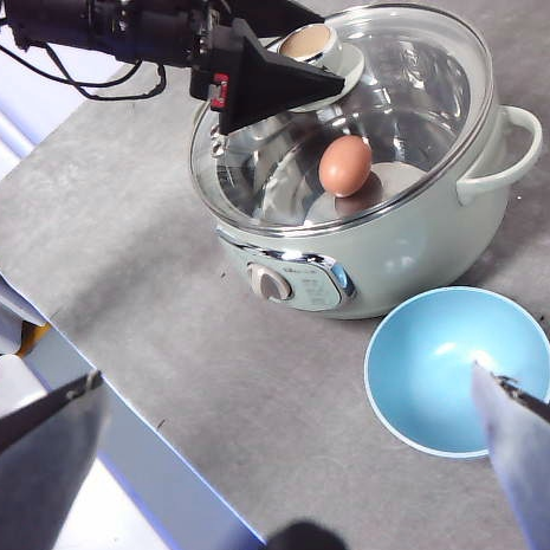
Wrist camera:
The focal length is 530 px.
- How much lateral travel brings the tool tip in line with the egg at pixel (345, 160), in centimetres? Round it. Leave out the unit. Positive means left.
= -4
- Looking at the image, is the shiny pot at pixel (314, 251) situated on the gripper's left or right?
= right
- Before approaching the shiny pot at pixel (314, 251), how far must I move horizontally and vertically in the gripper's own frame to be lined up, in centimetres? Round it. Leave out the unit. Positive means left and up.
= [-1, -4]
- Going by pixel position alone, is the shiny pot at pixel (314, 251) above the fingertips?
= yes
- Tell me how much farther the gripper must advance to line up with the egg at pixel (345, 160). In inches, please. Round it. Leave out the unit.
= 13
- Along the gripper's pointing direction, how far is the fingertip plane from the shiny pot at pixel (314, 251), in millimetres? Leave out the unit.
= 235
